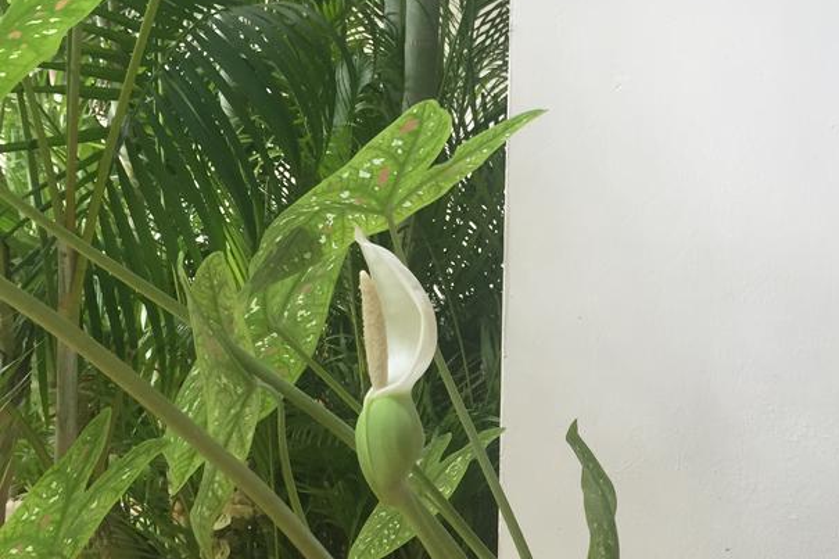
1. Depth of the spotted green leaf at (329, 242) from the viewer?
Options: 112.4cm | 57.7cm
57.7cm
